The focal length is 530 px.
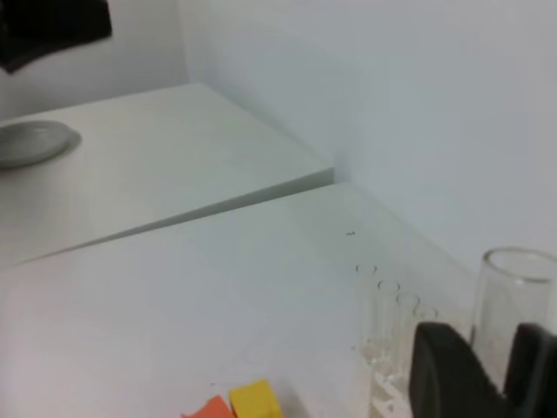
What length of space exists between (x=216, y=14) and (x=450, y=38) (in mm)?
751

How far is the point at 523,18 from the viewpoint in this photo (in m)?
0.47

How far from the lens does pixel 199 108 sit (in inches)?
44.33

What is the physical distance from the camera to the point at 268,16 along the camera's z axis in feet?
3.08

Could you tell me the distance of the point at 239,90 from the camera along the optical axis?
1.17 meters

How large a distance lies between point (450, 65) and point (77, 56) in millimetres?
1115

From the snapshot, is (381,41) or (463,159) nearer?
(463,159)

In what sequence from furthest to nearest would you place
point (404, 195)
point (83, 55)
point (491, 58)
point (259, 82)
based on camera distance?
point (83, 55)
point (259, 82)
point (404, 195)
point (491, 58)

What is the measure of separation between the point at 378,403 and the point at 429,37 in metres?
0.39

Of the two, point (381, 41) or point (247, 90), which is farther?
point (247, 90)

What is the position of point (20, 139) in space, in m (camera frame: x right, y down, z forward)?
(-0.471, -0.160, 1.012)

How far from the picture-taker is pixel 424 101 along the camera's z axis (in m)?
0.62

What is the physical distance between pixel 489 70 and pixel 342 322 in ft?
0.95

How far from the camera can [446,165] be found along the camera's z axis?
0.61 meters

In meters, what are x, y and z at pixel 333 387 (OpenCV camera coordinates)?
(0.060, 0.151, 0.494)

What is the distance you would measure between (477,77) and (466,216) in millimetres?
152

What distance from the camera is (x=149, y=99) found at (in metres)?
1.19

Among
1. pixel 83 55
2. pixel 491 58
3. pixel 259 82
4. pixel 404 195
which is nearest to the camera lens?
pixel 491 58

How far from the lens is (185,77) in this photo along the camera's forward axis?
1543 mm

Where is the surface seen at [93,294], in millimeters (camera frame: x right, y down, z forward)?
(-207, 83, 628)

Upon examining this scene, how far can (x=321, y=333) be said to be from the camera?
1.816ft

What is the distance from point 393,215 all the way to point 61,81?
3.476ft

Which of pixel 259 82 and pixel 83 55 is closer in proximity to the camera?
pixel 259 82
